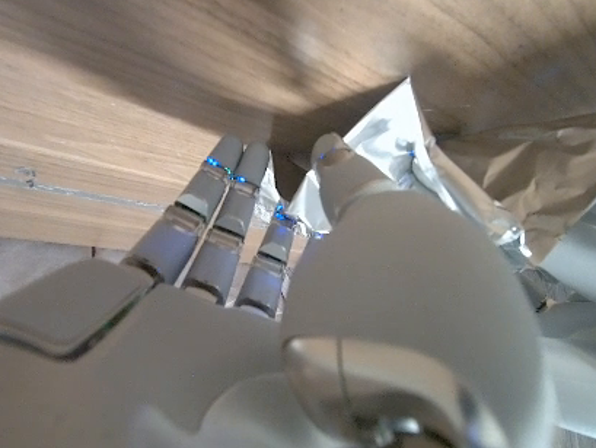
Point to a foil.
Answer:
(529,178)

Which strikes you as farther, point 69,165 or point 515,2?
point 69,165

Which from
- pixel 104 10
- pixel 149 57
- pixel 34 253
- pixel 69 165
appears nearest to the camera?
pixel 104 10

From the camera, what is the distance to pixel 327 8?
0.378 feet

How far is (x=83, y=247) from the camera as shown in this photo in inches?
19.36

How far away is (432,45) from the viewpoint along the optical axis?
0.440 feet

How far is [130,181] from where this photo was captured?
251 millimetres

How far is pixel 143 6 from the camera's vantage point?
0.11 m

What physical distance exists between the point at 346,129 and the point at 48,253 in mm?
499

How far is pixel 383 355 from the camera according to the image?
0.05 metres

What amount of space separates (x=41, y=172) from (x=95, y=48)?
157 millimetres

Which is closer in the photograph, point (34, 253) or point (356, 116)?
point (356, 116)

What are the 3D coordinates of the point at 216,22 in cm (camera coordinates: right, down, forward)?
(-3.0, -6.7, 11.8)

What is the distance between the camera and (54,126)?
175 mm

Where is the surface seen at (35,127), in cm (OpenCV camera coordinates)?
(-15.1, -5.1, 17.5)

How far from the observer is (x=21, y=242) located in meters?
0.45

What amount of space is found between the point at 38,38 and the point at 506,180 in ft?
0.66

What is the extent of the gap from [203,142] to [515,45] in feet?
0.51
